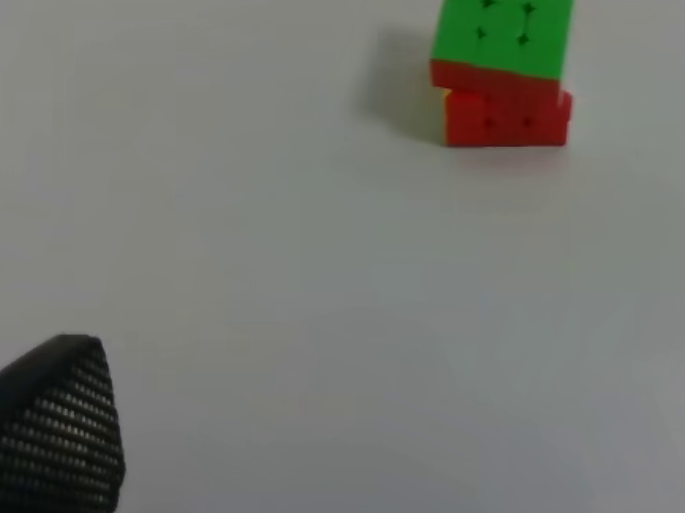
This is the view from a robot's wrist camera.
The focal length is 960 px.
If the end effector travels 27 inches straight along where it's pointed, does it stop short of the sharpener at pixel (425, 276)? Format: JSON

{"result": null}

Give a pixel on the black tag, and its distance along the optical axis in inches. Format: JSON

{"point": null, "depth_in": null}

the depth at the cube in inches? Format: JSON

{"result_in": 15.3}

